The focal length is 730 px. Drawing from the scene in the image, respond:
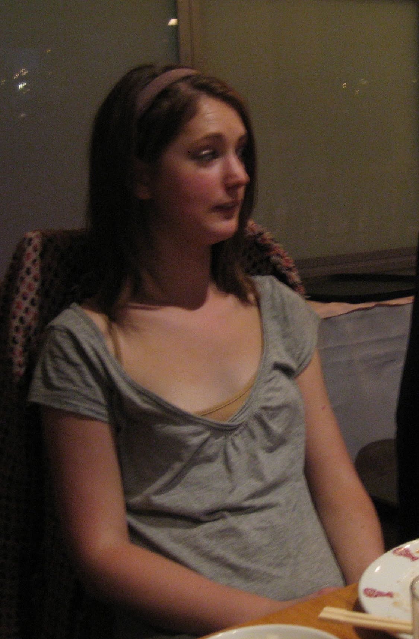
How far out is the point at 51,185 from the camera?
2.10 meters

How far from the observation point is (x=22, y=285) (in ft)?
3.57

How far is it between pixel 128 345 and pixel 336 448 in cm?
37

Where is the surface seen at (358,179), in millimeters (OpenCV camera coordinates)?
(595, -559, 2906)

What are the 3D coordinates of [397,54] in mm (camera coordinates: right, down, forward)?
(768, -1079, 2957)

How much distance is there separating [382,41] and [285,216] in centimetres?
85

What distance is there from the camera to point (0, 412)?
1.10 meters

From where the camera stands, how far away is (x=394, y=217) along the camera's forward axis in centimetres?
307

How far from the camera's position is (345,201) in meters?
2.89

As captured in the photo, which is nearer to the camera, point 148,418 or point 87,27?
point 148,418

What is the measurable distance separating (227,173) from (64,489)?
504 mm

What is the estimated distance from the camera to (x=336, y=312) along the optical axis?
198cm

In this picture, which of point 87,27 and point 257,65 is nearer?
point 87,27

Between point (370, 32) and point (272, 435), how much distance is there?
2.28 m

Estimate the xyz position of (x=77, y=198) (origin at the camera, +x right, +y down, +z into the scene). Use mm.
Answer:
(-392, -360, 2148)

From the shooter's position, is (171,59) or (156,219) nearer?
(156,219)

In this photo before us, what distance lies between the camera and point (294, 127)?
2.69 metres

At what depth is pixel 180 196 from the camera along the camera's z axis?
1.07m

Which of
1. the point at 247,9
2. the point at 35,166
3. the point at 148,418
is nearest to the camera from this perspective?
the point at 148,418

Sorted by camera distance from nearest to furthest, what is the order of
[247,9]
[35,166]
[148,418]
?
[148,418]
[35,166]
[247,9]

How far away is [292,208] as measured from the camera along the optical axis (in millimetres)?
2730

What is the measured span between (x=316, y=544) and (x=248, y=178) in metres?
0.56

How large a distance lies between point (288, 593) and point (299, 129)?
2032 millimetres
